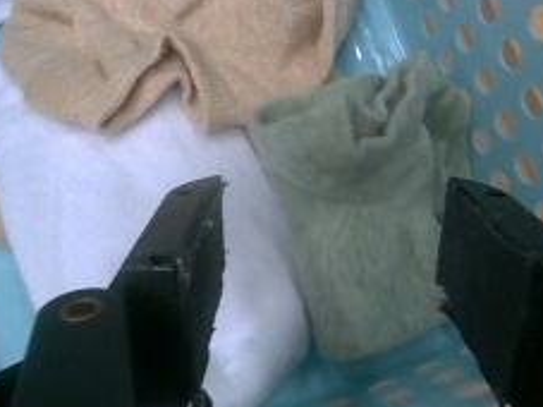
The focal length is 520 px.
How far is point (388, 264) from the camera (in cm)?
15.0
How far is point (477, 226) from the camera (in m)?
0.086
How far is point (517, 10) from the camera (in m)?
0.136
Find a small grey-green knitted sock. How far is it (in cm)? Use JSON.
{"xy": [357, 142], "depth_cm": 12.9}
